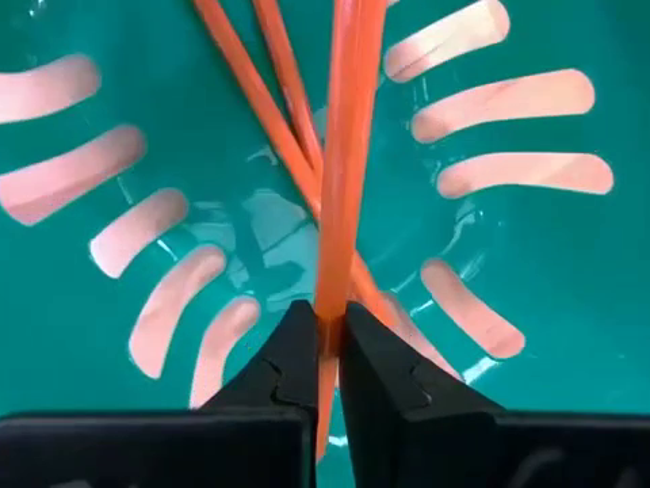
> How much depth separates pixel (394, 387) from pixel (134, 205)? Round it. Don't use digits.
Nine centimetres
> what is distance between pixel (394, 387) and pixel (237, 301)
Round it. Don't use digits.
Twelve centimetres
> What depth would a depth sensor at the camera report for pixel (447, 134)? Round it. Don't use digits.
Eighteen centimetres
> Work out how far pixel (447, 134) is from pixel (56, 26). Round it. Don't use digits.
Fourteen centimetres
> What's the spatial distance between pixel (134, 205) and pixel (251, 69)? Round it. Don't use digits.
Six centimetres
> Camera-to-pixel (251, 69) range? Round it. Don't use digits.
Fifteen centimetres
> Camera distance of pixel (56, 26)? Round it. Don't use digits.
Fourteen centimetres
> Please tell me the depth of pixel (176, 208) as seen from the camera. Round it. Don't use digits.
Sixteen centimetres
